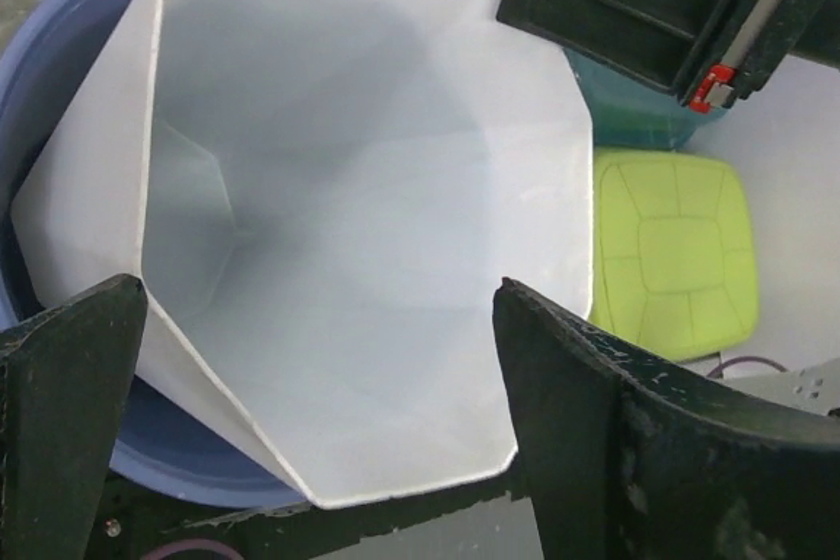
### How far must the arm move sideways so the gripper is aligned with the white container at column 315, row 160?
Left 0.5 in

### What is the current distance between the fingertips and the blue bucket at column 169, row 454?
Roughly 5.4 in

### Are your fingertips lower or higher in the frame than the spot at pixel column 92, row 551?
Higher

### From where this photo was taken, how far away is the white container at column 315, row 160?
Roughly 15.4 in

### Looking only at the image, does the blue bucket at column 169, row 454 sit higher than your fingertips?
No

